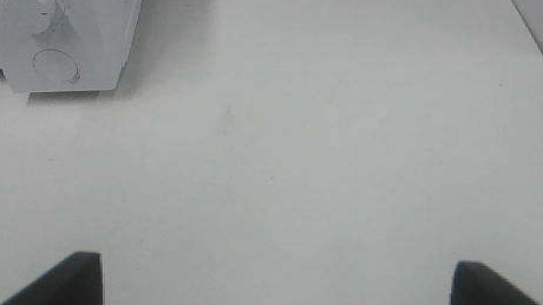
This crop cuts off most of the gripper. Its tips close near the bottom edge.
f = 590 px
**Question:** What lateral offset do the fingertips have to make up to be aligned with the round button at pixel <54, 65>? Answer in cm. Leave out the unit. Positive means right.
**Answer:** -18.4

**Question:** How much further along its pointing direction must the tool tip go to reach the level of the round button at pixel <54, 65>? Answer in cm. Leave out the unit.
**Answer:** 39.3

